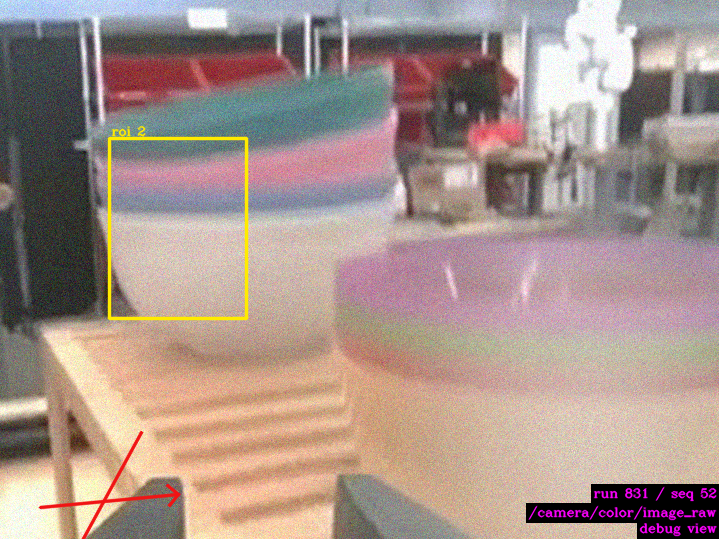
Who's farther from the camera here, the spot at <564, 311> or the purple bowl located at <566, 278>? the purple bowl located at <566, 278>
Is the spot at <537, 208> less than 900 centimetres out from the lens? yes
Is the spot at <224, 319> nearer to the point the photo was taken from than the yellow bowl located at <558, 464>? no
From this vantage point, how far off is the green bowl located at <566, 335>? 21.2 centimetres
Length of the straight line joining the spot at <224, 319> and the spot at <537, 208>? 367.1 centimetres
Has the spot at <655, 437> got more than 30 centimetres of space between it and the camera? no
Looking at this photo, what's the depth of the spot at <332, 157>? 38.2 centimetres
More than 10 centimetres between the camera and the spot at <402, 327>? yes
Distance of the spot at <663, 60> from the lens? 608.8 centimetres
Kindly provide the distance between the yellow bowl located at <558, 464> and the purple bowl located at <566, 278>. 8.8 centimetres
